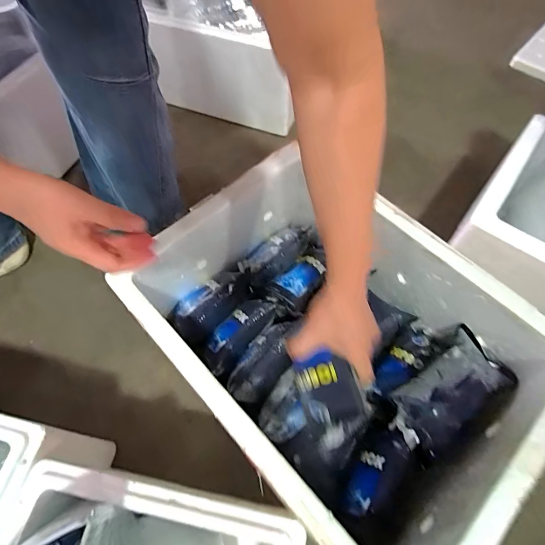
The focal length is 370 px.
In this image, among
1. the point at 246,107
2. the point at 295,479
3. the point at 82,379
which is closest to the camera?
the point at 295,479

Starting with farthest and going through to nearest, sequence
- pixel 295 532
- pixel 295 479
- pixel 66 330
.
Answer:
pixel 66 330
pixel 295 532
pixel 295 479

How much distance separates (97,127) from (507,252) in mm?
617

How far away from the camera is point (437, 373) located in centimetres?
50.2

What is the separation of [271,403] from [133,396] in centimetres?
30.7

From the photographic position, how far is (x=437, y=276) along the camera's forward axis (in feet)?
1.690

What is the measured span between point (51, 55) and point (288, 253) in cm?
42.2

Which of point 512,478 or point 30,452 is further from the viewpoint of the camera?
point 30,452

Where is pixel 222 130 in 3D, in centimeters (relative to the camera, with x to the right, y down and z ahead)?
(-13.9, -39.2, 101.2)

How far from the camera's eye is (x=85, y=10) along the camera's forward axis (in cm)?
37.0

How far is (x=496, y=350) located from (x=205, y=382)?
406mm

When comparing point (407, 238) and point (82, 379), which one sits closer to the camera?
point (407, 238)

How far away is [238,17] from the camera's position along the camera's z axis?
2.985 feet

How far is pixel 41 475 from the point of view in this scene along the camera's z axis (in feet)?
1.398

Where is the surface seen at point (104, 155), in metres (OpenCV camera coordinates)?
(-0.231, -0.161, 0.507)

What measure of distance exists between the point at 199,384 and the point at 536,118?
787 mm

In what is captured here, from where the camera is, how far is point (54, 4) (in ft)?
1.193

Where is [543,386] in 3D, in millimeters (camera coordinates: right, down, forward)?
(360, 151, 488)

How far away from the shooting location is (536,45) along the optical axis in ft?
3.946

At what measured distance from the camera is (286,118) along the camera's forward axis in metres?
0.961

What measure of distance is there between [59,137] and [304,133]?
0.804 meters

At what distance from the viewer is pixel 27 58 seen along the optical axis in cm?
80.9
